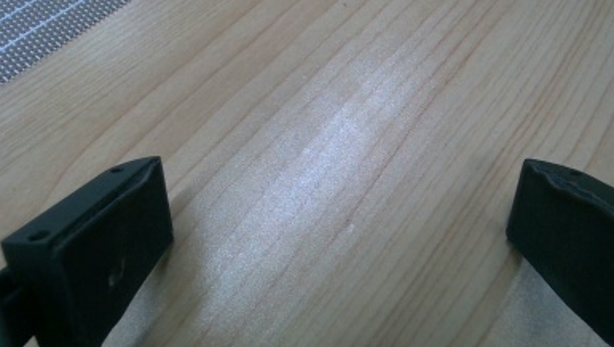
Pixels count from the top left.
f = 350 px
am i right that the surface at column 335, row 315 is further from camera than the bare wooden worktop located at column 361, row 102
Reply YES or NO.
NO

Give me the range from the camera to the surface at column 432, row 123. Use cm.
11.1

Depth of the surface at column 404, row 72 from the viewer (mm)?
119

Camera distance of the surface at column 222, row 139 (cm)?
11.0

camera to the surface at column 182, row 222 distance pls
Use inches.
3.9

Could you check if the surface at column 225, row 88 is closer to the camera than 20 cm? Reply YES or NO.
YES

